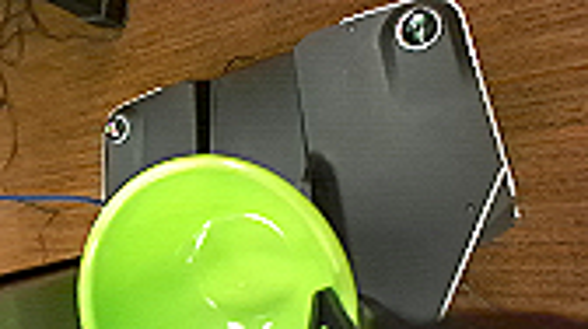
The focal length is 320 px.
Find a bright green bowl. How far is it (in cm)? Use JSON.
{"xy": [211, 250], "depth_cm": 16.6}
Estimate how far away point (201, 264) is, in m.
0.166
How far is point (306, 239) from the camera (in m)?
0.147
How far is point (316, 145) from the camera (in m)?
0.438
